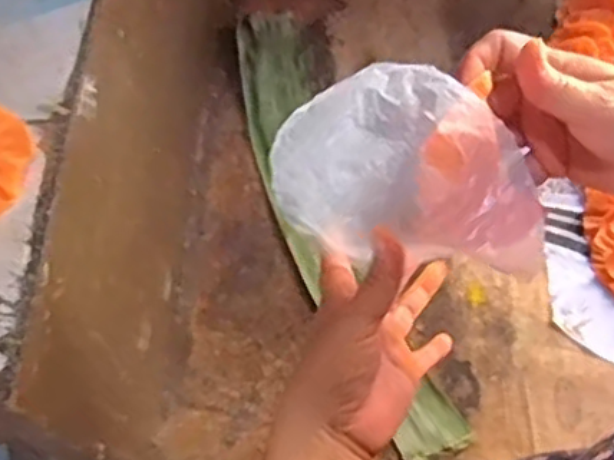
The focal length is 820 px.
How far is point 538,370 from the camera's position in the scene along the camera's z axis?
0.598 m

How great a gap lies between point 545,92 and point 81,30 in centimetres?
25.4

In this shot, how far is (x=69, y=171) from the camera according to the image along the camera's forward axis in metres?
0.433

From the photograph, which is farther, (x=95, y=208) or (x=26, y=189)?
(x=95, y=208)

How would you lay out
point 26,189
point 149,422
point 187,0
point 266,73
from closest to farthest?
point 26,189
point 149,422
point 187,0
point 266,73

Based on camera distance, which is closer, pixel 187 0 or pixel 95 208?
pixel 95 208

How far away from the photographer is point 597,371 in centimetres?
59.2

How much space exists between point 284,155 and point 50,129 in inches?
4.58

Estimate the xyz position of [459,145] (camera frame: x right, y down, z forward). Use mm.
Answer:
(76, -42, 396)

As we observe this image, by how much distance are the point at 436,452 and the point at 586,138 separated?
0.280 m

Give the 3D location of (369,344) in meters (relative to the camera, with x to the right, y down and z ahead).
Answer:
(0.031, 0.056, 0.397)

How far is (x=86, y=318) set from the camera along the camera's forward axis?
46.2 centimetres

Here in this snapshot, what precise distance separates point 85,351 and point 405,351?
17.2 cm

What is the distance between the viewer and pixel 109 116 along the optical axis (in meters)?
0.483

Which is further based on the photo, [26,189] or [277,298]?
[277,298]

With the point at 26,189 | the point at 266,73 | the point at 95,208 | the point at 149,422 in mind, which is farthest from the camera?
the point at 266,73

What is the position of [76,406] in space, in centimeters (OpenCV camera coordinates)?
(-11.8, 9.3, 45.2)

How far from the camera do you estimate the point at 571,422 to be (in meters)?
0.576

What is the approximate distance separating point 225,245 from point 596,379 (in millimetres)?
307

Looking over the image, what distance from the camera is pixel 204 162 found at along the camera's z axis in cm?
69.9

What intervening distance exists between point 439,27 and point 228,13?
0.619ft

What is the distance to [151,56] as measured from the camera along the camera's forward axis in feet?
1.862

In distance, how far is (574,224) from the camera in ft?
2.117
